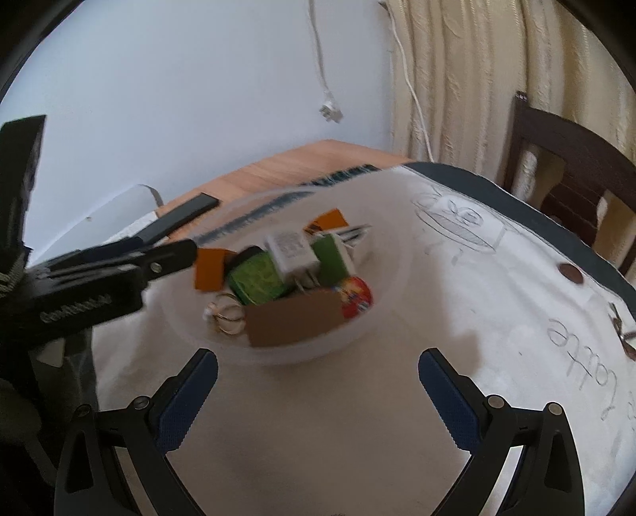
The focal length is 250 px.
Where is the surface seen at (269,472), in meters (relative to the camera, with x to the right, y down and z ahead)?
(-0.030, 0.116, 0.110)

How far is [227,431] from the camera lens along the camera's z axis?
0.130 m

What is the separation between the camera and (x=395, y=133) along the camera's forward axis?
0.665 meters

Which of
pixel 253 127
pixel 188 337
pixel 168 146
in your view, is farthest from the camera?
pixel 253 127

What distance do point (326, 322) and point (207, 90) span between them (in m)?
0.527

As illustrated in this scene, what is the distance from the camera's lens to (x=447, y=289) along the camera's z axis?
0.199 meters

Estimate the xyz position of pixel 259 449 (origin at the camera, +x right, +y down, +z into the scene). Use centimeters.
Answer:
(-3.7, 10.6, 12.1)

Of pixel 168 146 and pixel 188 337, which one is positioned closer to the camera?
pixel 188 337

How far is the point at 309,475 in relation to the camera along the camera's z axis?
0.109 m

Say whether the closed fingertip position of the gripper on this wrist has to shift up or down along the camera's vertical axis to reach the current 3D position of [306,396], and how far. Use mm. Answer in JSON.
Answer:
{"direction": "down", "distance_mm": 40}

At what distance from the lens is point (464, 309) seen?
0.181 metres

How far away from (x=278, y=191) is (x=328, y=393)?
0.297 meters

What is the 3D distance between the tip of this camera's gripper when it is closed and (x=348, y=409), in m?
0.049

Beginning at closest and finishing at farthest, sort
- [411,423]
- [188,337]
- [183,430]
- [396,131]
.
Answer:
[183,430]
[411,423]
[188,337]
[396,131]

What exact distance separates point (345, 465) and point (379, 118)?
0.857 meters

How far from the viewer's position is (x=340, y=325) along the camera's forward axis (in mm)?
147

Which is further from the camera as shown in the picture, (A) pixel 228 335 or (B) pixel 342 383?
(A) pixel 228 335

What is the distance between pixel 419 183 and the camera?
339mm

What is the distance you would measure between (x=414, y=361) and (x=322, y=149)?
1.717 feet

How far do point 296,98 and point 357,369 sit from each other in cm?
61.0

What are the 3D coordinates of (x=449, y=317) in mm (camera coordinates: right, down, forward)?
(105, 31, 178)

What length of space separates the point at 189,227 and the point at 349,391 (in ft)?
1.023

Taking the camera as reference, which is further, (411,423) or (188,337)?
(188,337)

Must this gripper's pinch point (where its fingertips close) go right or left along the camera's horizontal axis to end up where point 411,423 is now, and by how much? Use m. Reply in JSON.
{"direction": "right", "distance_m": 0.055}

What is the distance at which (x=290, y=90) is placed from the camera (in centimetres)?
46.1

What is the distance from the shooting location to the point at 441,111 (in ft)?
1.672

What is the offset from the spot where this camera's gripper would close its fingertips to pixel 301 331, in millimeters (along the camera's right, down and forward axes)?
(-12, -6, 13)
